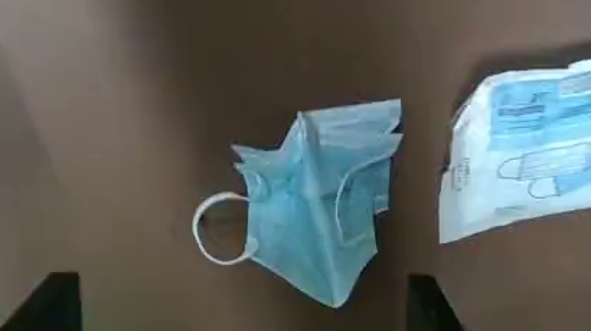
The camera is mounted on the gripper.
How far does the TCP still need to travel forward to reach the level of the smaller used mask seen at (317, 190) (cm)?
Something like 18.3 cm.
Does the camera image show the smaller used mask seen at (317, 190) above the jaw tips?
Yes.
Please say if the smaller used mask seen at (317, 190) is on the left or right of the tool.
Right, I think.
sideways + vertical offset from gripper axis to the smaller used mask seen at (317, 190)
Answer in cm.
You'd move 3.0 cm to the right and 2.7 cm down.
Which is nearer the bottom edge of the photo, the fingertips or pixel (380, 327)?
Pixel (380, 327) is nearer the bottom of the photo than the fingertips.
